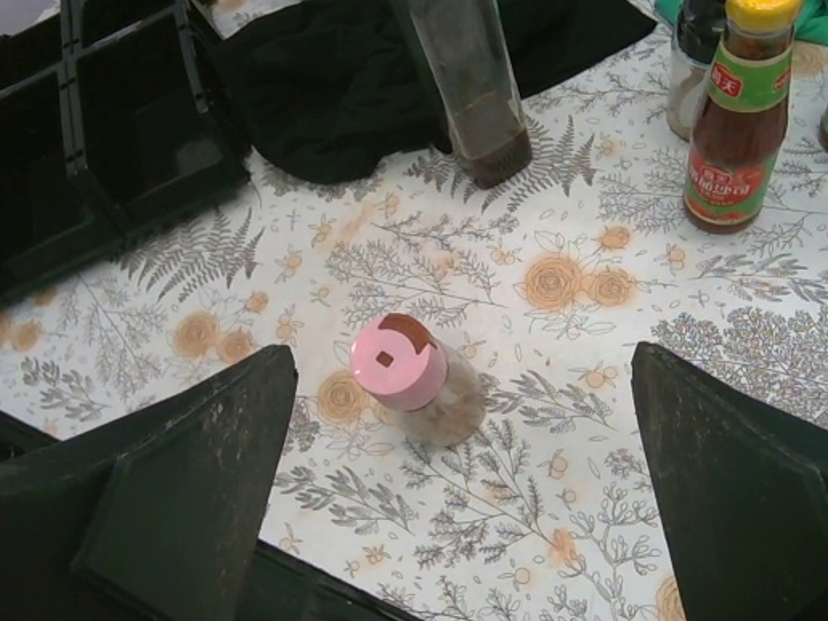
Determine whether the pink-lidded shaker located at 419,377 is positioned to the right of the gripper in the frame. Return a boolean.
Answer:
false
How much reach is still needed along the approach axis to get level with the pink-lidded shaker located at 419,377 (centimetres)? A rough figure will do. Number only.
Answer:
9
